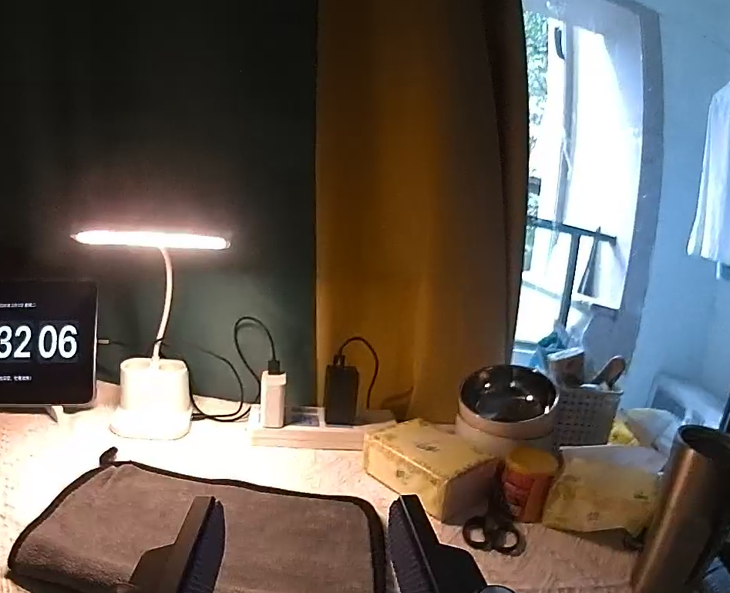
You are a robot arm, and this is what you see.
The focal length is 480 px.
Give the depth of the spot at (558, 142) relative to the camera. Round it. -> The spot at (558, 142) has a depth from the camera of 232cm.
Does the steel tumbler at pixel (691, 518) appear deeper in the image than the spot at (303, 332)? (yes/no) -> no
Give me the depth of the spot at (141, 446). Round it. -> The spot at (141, 446) is at a depth of 49cm.
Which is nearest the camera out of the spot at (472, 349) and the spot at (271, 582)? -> Of the spot at (472, 349) and the spot at (271, 582), the lower depth value goes to the spot at (271, 582).
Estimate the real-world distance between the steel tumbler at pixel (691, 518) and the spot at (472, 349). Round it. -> The actual distance between the steel tumbler at pixel (691, 518) and the spot at (472, 349) is close to 35cm.
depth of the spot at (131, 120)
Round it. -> Along the camera's viewing axis, the spot at (131, 120) is 54cm out.
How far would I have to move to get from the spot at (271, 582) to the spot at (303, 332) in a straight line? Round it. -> distance from the spot at (271, 582) to the spot at (303, 332) is roughly 36cm
